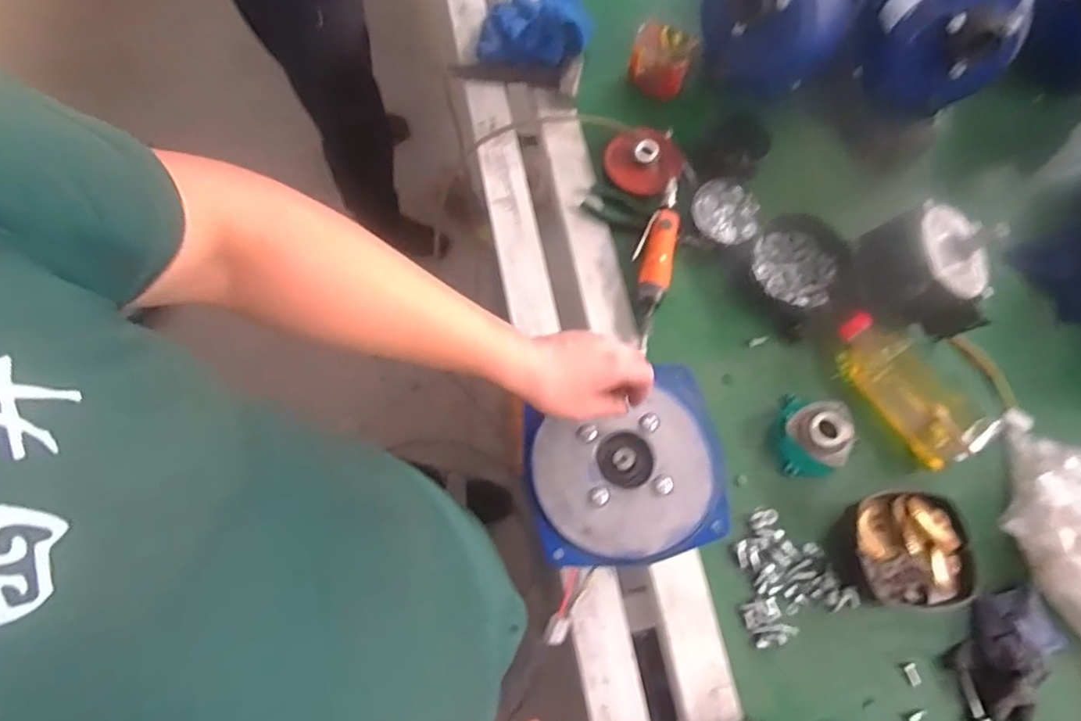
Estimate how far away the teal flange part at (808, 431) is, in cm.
78.9
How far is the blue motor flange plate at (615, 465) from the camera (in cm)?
62.4
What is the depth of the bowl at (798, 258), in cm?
85.4
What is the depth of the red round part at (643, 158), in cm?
91.4
